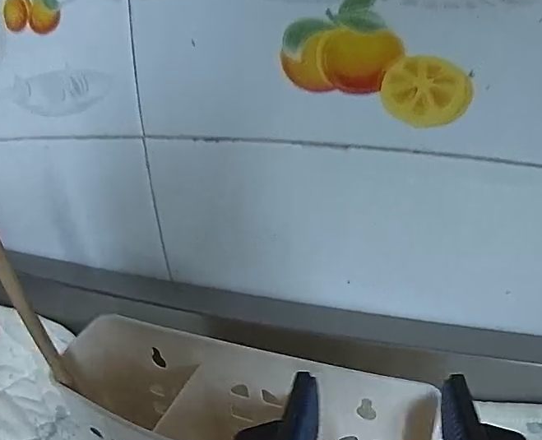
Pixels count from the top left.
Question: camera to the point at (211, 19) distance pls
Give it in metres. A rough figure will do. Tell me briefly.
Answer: 0.26 meters or so.

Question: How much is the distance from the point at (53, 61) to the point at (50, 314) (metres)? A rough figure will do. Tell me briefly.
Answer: About 0.21 meters apart.

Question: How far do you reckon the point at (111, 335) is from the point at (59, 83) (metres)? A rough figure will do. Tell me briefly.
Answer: roughly 0.18 meters

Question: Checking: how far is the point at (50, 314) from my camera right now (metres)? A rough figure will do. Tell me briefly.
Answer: Looks like 0.41 meters.

